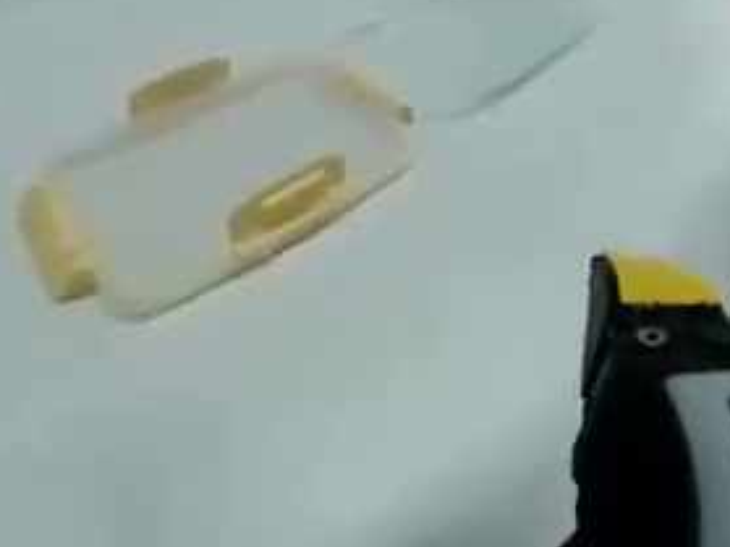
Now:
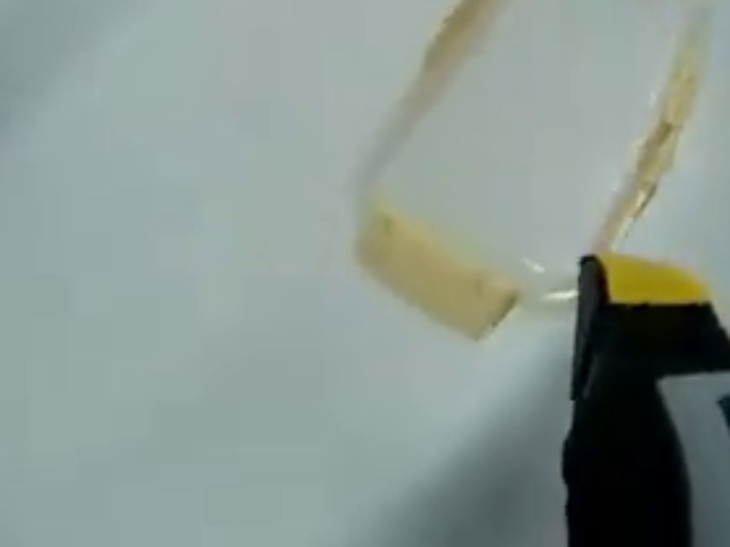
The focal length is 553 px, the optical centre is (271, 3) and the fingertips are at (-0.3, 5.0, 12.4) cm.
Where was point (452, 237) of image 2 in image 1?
[80, 226]
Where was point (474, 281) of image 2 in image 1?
[68, 254]
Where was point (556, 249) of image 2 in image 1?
[143, 268]
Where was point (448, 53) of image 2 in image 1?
[153, 112]
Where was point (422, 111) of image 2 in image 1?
[125, 147]
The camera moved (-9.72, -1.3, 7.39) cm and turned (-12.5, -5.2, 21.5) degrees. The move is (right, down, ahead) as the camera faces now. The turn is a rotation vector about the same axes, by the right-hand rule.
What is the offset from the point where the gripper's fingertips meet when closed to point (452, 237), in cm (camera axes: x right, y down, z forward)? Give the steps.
Same point in image 1: (80, 226)
Lens distortion: too large to triangulate
Estimated depth ≈ 18.4 cm
Right of the camera ≈ 6.7 cm
Down from the camera ≈ 8.7 cm
From the fingertips = (right, down, depth) − fingertips = (6.7, 8.7, 18.4) − (-0.3, 5.0, 12.4) = (7.0, 3.7, 6.0) cm
If I closed now, would that point be between the fingertips? no
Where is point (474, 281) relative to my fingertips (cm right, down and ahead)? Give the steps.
Same point in image 1: (68, 254)
Lens distortion: too large to triangulate
Estimated depth ≈ 16.5 cm
Right of the camera ≈ 7.1 cm
Down from the camera ≈ 9.6 cm
From the fingertips = (right, down, depth) − fingertips = (7.1, 9.6, 16.5) − (-0.3, 5.0, 12.4) = (7.4, 4.6, 4.1) cm
If I closed now, would that point be between the fingertips? no
